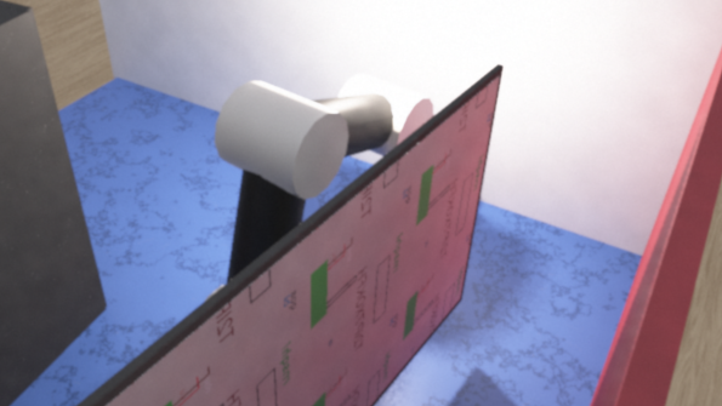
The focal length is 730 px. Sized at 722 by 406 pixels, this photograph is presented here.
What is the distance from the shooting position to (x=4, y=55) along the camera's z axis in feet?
2.546

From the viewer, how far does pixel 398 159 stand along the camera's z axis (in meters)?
0.648

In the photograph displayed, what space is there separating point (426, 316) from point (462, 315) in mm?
218

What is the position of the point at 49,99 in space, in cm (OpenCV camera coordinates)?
(-36.6, -12.1, 85.5)

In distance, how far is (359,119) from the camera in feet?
2.941

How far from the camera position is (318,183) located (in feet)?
2.627

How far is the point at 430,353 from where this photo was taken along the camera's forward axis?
1.039 meters

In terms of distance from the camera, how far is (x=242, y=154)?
779 mm

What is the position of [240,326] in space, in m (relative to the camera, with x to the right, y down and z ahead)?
(-0.087, 0.090, 0.528)

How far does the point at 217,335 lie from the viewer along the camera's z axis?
0.506 metres

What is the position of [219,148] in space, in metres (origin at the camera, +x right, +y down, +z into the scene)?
(-0.156, -0.060, 0.799)

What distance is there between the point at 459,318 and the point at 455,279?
0.175 metres

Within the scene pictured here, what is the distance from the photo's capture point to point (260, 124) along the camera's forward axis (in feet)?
2.500

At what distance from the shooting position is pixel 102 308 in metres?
1.070
